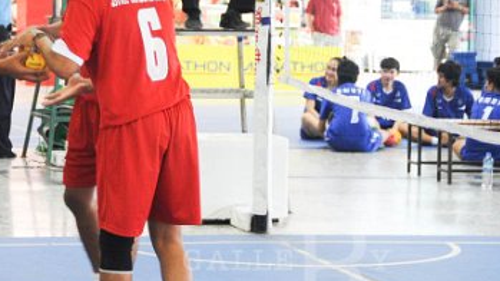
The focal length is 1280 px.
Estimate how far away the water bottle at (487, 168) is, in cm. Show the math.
Opposite edges: (488, 152), (486, 188)
Real size ~ 32.4 cm
Apparent size = sqrt((488 - 486)**2 + (188 - 152)**2) = 36 px
Depth = focal length * real size / apparent size = 1280 * 32.4 / 36 = 1152.0 cm
